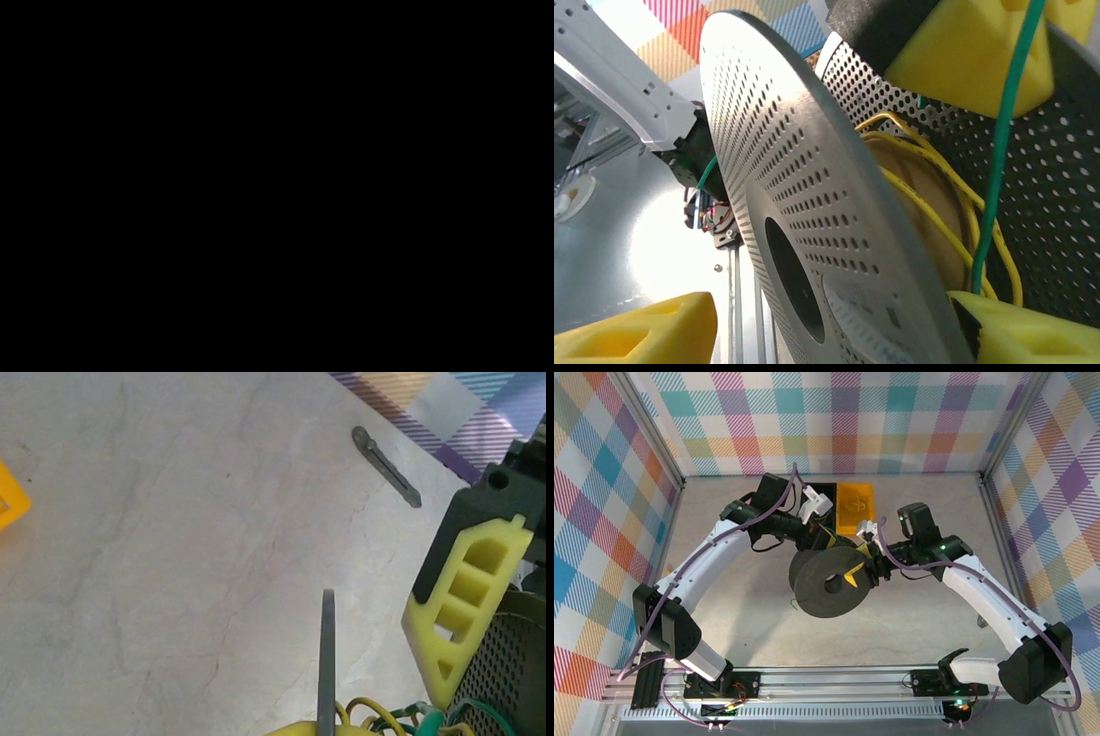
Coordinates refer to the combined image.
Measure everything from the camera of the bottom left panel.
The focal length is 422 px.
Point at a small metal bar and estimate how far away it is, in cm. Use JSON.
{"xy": [386, 466], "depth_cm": 56.8}
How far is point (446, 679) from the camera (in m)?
0.133
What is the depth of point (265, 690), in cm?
36.5
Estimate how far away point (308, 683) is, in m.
0.388
